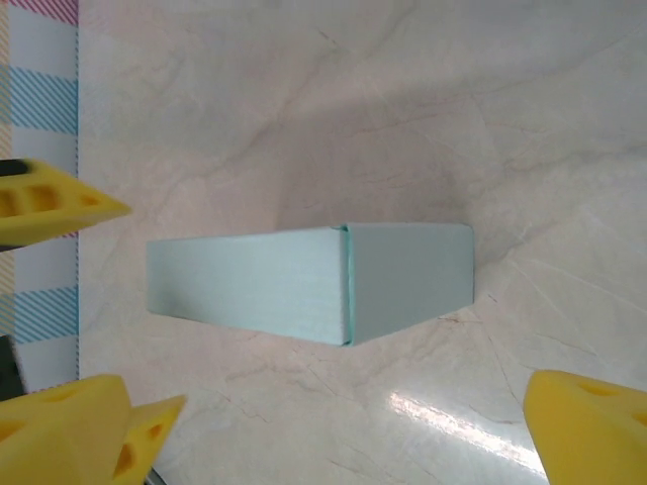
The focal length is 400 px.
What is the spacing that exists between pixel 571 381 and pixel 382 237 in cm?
7.4

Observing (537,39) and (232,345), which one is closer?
(537,39)

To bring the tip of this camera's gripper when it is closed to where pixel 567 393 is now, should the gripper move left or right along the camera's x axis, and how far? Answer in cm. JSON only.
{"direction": "right", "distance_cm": 4.8}

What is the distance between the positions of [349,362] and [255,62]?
24.0 cm

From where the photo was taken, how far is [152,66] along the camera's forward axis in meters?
0.44

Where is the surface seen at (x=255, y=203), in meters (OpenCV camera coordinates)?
(-0.051, -0.033, 0.322)

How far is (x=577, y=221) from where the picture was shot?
171 mm

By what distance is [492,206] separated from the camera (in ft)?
0.64

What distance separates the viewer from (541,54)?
0.18 meters

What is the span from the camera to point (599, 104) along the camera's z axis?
6.46 inches

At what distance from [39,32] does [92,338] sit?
0.48m

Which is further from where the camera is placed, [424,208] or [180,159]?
[180,159]

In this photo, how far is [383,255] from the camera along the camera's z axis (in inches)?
5.61

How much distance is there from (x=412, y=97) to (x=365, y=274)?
0.13 m

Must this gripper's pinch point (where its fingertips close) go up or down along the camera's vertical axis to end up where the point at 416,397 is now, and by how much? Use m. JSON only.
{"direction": "down", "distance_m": 0.054}

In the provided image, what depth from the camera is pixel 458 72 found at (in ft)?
0.67

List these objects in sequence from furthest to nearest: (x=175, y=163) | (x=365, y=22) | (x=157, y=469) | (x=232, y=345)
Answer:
1. (x=157, y=469)
2. (x=175, y=163)
3. (x=232, y=345)
4. (x=365, y=22)

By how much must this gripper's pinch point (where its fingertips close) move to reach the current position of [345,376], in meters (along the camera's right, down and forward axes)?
(0.016, 0.053, 0.172)

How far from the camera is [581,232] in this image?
0.17 m

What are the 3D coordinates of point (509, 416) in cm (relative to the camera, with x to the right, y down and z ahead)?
(9.4, 8.5, 19.4)

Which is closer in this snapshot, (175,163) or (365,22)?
(365,22)

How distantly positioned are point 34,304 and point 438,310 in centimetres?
70.7

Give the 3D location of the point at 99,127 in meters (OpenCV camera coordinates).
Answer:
(-0.306, -0.162, 0.549)

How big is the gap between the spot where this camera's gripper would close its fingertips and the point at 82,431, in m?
0.05

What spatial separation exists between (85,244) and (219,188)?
37.6 centimetres

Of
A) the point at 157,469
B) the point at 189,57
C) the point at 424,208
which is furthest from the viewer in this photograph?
the point at 157,469

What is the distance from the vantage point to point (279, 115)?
299 millimetres
